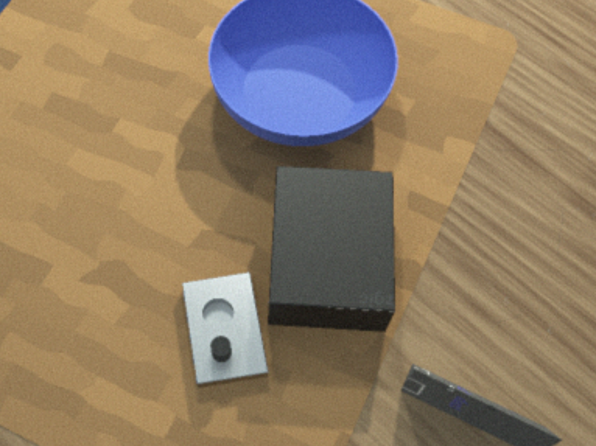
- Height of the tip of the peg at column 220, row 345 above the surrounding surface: 1.3 cm
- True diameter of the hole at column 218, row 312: 2.0 cm
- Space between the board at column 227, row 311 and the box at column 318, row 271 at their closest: 0.6 cm
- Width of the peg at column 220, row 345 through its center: 1.3 cm
